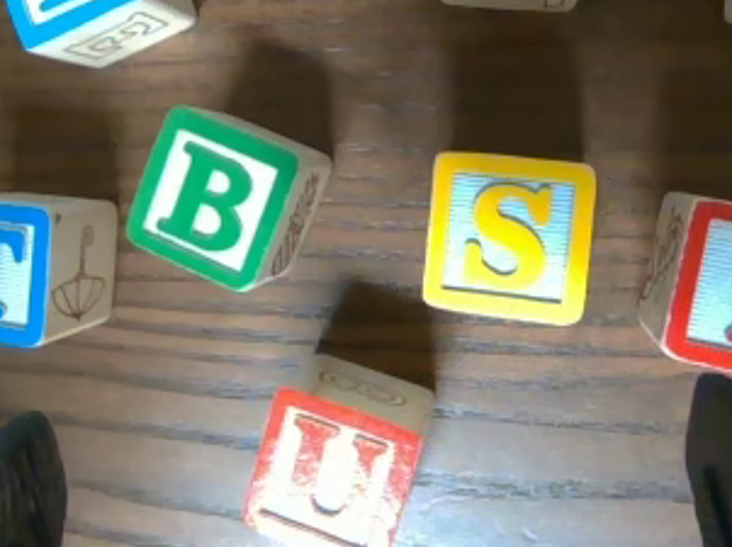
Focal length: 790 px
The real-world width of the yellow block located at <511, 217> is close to 30 millimeters.
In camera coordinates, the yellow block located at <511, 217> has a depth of 148 millimeters.
